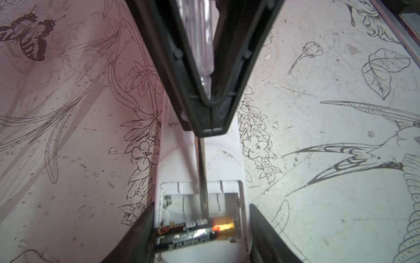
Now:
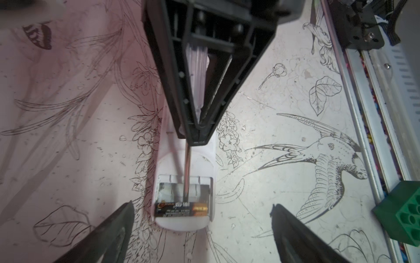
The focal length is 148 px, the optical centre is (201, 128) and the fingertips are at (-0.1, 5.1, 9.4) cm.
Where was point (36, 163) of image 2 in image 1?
[5, 190]
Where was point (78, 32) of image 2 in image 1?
[73, 40]
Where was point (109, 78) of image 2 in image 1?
[102, 82]
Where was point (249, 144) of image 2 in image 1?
[286, 147]
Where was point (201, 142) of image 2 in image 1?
[217, 129]
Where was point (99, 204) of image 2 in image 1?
[75, 247]
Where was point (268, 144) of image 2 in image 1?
[316, 145]
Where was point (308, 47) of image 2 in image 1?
[345, 19]
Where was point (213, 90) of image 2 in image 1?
[227, 45]
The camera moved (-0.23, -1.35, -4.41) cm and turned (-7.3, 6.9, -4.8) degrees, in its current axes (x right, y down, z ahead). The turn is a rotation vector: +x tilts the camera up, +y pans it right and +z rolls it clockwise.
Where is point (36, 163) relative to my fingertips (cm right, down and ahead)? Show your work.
Match in image 1: (5, 190)
Lens distortion: small
Without the rotation = (5, 190) rotated by (7.3, -6.9, 4.8) degrees = (-48, 159)
Shift in x = -48 - 36 = -84 px
Pixels from centre = -48 - 201 = -249 px
Depth = (focal length × move right - pixels from centre × move ahead) / shift = (148 × (-0.23) - (-249) × (-4.41)) / (-84) = (-34.04 - 1098.09) / (-84) = -1132.13 / (-84) = 13.5 cm
Right of the camera ≈ -15.1 cm
Down from the camera ≈ 3.0 cm
From the fingertips = (right, down, depth) - fingertips = (-15.1, 3.0, 13.5) - (-0.1, 5.1, 9.4) = (-15.0, -2.1, 4.1) cm
Is that point where the fingertips would close? no
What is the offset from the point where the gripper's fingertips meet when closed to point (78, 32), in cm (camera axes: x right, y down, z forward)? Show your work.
Match in image 1: (73, 40)
Lens distortion: small
Without the rotation = (73, 40) rotated by (7.3, -6.9, 4.8) degrees = (32, -16)
Shift in y = -16 - 32 = -48 px
Pixels from centre = -16 - 128 = -144 px
Depth = (focal length × move down - pixels from centre × move ahead) / shift = (148 × (-1.35) - (-144) × (-4.41)) / (-48) = (-199.8 - 635.04) / (-48) = -834.84 / (-48) = 17.4 cm
Right of the camera ≈ -14.5 cm
Down from the camera ≈ -10.6 cm
From the fingertips = (right, down, depth) - fingertips = (-14.5, -10.6, 17.4) - (-0.1, 5.1, 9.4) = (-14.4, -15.7, 8.0) cm
Is that point where the fingertips would close? no
